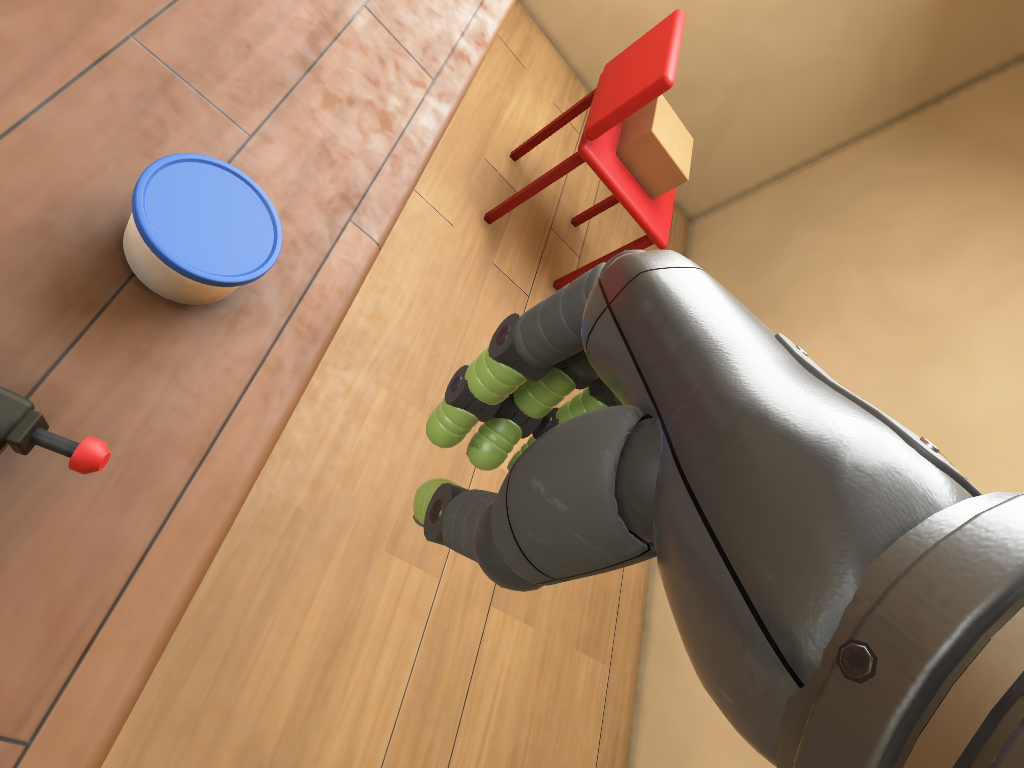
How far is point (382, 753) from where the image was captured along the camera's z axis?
126.5 cm

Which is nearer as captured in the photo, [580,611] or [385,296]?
[385,296]

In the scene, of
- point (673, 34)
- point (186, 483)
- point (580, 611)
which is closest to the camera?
point (186, 483)

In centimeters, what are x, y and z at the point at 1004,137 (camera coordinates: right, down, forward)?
(176.2, -88.2, 209.9)

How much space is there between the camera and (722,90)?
260.2cm

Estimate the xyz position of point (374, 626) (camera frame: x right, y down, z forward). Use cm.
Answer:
(-31.1, 54.8, 132.7)

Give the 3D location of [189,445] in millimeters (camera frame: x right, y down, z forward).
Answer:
(-258, 49, 470)

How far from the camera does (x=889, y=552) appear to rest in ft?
0.22

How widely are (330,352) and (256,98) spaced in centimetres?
87.8

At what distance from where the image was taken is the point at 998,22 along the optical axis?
7.126ft

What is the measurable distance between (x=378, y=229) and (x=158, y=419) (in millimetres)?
316

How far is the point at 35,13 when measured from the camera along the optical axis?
473mm

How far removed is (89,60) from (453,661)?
1367 millimetres

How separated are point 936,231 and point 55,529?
2.55 meters

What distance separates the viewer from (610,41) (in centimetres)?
255.1

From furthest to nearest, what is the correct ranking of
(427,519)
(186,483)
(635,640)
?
(635,640)
(186,483)
(427,519)

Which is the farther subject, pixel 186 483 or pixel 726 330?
pixel 186 483

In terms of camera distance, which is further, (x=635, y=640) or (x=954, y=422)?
(x=635, y=640)

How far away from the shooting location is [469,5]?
2.994 ft

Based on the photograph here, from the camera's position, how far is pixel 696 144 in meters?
2.83

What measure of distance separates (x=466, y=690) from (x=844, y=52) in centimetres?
271.3

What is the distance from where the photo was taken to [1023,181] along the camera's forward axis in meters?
1.95

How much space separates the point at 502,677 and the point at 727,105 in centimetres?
251.7
